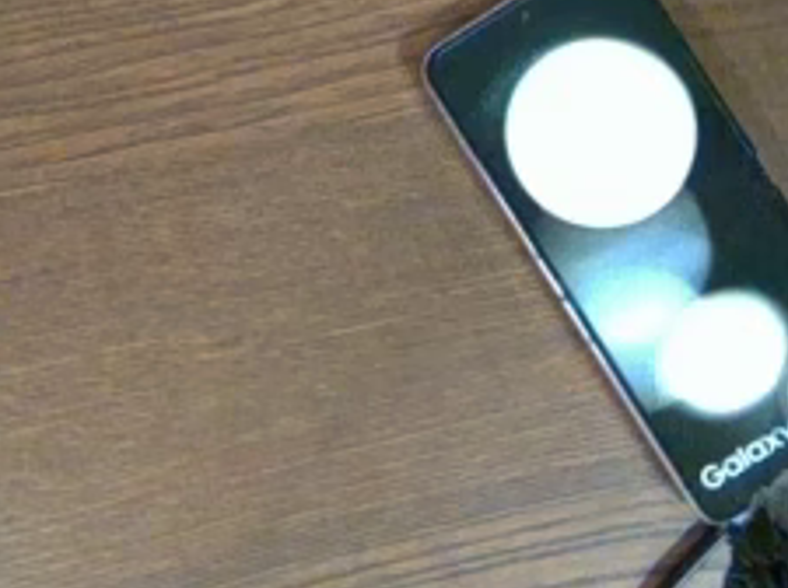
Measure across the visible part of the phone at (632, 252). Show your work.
Physical size ≈ 7.0 cm
Edges: (562, 298), (762, 170)
Apparent size = √((762 - 562)² + (298 - 170)²) = 237 px
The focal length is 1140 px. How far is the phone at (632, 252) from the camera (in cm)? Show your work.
Depth = focal length · physical size / apparent size = 1140 · 7.0 / 237 = 33.7 cm
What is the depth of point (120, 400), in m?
0.346
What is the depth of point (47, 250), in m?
0.347
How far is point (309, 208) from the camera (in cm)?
34.6
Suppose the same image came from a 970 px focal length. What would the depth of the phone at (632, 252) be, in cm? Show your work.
Depth = focal length · physical size / apparent size = 970 · 7.0 / 237 = 28.6 cm
